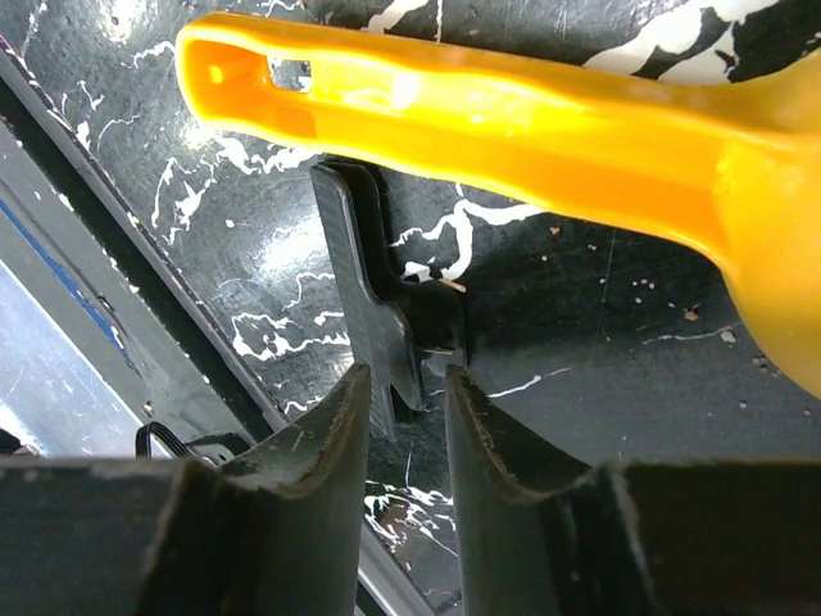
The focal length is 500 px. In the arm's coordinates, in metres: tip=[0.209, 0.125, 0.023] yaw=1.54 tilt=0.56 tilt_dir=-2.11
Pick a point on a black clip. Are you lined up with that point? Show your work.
Black clip: pixel (403, 324)
Where the gripper would land: (422, 362)
Error right in the image ≈ -0.005 m
Error up in the image ≈ 0.014 m
Image right, in the arm's axes = (cos(yaw), sin(yaw)) = (cos(1.54), sin(1.54)) = (0.031, 1.000)
Image up, in the arm's axes = (-sin(yaw), cos(yaw)) = (-1.000, 0.031)
Move = error right * image right + error up * image up = -0.005 * (0.031, 1.000) + 0.014 * (-1.000, 0.031) = (-0.014, -0.005) m
Goal = tip + move = (0.209, 0.125) + (-0.014, -0.005) = (0.195, 0.120) m
Distance to move = sqrt((-0.014)^2 + (-0.005)^2) = 0.015 m
Lined up (within 0.02 m)? 0.015 < 0.02, so yes
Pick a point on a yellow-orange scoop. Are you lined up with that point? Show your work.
Yellow-orange scoop: pixel (711, 170)
Where the gripper would land: (422, 362)
Error right in the image ≈ 0.059 m
Error up in the image ≈ 0.075 m
Image right, in the arm's axes = (cos(yaw), sin(yaw)) = (cos(1.54), sin(1.54)) = (0.031, 1.000)
Image up, in the arm's axes = (-sin(yaw), cos(yaw)) = (-1.000, 0.031)
Move = error right * image right + error up * image up = 0.059 * (0.031, 1.000) + 0.075 * (-1.000, 0.031) = (-0.073, 0.061) m
Goal = tip + move = (0.209, 0.125) + (-0.073, 0.061) = (0.136, 0.186) m
Distance to move = sqrt((-0.073)^2 + 0.061^2) = 0.095 m
Lined up (within 0.02 m)? 0.095 >= 0.02, so no
